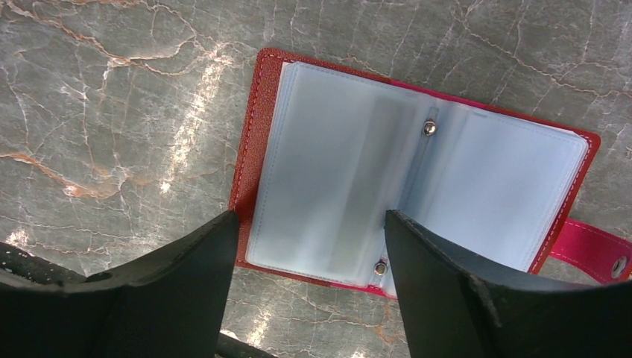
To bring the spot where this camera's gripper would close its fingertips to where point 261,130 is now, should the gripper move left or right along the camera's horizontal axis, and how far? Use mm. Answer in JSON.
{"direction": "left", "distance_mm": 22}

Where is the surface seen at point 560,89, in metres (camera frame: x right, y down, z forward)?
(0.110, -0.041, 0.143)

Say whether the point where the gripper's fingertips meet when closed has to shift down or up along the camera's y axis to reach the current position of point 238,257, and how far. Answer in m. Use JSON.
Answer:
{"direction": "down", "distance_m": 0.021}

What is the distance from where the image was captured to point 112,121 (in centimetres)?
14.6

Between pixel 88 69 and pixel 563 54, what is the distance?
0.208 m

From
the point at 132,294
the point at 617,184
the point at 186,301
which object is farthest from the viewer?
the point at 617,184

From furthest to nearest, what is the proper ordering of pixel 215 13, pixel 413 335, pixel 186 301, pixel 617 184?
1. pixel 617 184
2. pixel 215 13
3. pixel 413 335
4. pixel 186 301

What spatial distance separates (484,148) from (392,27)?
6.7 centimetres

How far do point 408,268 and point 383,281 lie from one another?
5.1 cm

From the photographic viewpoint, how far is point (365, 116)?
139mm

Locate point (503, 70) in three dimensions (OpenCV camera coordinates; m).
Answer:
(0.083, -0.048, 0.141)

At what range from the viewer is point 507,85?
0.467 feet

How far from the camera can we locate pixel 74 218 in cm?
15.8

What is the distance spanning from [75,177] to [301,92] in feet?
0.380

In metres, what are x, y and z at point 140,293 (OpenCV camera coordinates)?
(-0.036, 0.023, 0.066)

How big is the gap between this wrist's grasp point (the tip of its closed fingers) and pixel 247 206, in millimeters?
31

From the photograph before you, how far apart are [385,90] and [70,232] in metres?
0.168

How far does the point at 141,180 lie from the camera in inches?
6.02

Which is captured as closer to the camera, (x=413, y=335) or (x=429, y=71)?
(x=413, y=335)

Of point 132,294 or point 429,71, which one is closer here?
point 132,294

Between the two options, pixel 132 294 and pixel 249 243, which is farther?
pixel 249 243

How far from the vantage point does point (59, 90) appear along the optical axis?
142 mm

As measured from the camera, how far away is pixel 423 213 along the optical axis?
0.151m

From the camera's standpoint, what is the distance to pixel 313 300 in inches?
6.74

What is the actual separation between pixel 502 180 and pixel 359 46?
88 millimetres

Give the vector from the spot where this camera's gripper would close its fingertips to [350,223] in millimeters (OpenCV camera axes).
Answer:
(18, 3, 2)

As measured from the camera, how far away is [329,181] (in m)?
0.147
